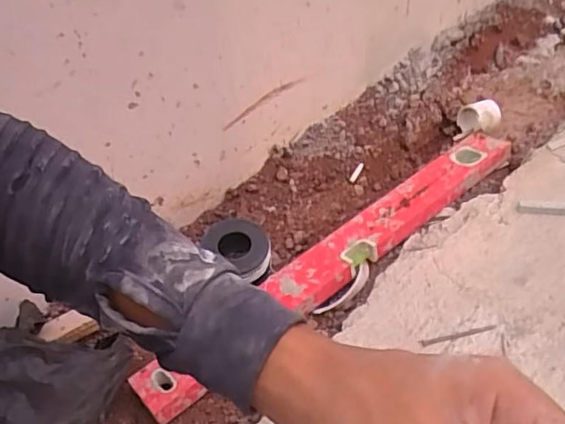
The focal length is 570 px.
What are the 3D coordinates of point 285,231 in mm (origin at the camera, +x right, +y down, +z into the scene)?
(3, 26, 748)

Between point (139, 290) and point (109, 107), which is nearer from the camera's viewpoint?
point (139, 290)

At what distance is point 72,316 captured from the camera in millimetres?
615

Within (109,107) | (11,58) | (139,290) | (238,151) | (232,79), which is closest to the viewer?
(139,290)

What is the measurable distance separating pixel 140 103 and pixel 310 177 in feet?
0.938

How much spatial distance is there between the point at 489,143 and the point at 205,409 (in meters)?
0.519

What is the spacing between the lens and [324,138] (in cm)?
83.1

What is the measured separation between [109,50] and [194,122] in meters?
0.150

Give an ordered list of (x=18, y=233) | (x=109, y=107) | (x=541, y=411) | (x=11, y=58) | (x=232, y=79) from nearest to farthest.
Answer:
1. (x=541, y=411)
2. (x=18, y=233)
3. (x=11, y=58)
4. (x=109, y=107)
5. (x=232, y=79)

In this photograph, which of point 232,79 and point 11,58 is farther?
point 232,79

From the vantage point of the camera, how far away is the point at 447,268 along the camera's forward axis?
0.640m

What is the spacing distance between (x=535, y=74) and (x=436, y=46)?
166 mm

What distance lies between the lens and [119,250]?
0.842 feet

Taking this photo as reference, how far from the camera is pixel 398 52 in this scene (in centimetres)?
90.2

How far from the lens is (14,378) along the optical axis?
0.505 metres

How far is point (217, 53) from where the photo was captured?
635mm

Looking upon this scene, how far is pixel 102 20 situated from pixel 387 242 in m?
0.392

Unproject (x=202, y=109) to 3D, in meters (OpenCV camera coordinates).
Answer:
(-0.094, -0.119, 0.666)

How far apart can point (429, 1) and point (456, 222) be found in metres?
0.381

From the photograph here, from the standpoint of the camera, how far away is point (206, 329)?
23.9 cm

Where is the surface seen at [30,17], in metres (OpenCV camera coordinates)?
(-0.211, -0.162, 0.482)

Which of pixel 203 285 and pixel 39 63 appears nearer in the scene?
pixel 203 285

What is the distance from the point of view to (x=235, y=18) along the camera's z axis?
63.5cm
